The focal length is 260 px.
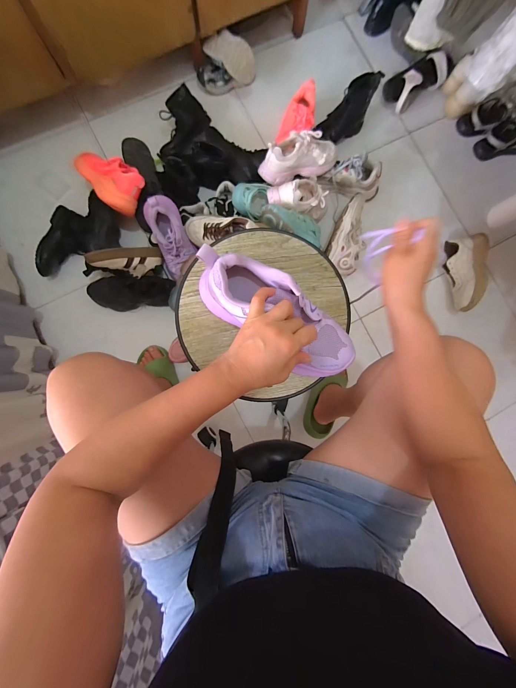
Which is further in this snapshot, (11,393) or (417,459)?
(11,393)

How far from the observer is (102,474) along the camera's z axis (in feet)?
0.84

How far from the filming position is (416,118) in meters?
0.92

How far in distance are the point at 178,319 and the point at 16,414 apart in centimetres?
47.6

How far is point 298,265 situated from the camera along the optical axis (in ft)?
1.41

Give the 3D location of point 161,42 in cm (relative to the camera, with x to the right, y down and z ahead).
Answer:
(-27.0, -84.7, 73.2)

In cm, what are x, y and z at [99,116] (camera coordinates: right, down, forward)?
(-50.4, -72.4, 83.2)

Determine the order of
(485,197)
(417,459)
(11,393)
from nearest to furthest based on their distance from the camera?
1. (417,459)
2. (11,393)
3. (485,197)

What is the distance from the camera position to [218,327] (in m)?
0.42

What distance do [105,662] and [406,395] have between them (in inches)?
14.66

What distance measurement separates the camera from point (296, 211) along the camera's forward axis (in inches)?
28.70

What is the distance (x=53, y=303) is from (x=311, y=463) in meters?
0.84

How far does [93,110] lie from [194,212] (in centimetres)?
50.0

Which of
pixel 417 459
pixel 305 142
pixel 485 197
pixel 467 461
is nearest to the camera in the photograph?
pixel 467 461

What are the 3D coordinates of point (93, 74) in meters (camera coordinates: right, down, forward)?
(-0.456, -0.750, 0.725)

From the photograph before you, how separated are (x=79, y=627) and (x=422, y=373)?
1.265 ft

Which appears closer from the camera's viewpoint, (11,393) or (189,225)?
(11,393)

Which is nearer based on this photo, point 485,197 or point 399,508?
point 399,508

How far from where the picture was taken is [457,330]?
0.87 meters

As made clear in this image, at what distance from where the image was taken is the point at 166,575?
0.35 metres

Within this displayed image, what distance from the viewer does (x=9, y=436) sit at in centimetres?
53.4

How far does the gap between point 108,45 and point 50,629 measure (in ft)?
3.73

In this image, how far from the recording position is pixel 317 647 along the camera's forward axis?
1.068ft
